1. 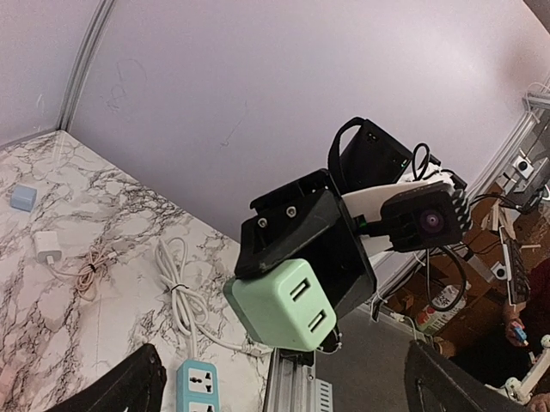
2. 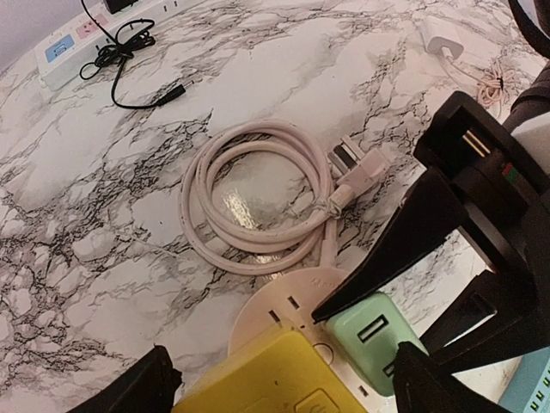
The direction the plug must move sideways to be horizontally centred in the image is left.
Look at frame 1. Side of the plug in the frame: left.
